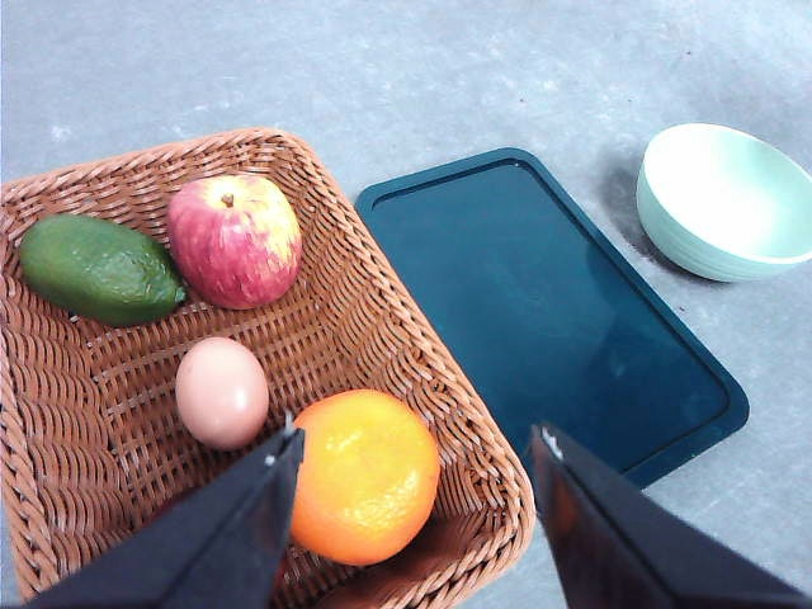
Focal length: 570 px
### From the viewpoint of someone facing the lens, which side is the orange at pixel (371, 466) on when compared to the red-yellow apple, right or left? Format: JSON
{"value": "left"}

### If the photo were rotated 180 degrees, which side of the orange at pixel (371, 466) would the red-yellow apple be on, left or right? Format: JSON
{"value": "right"}

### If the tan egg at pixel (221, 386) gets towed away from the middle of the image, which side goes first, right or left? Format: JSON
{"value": "left"}

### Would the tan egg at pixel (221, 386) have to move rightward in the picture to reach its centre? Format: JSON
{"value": "yes"}

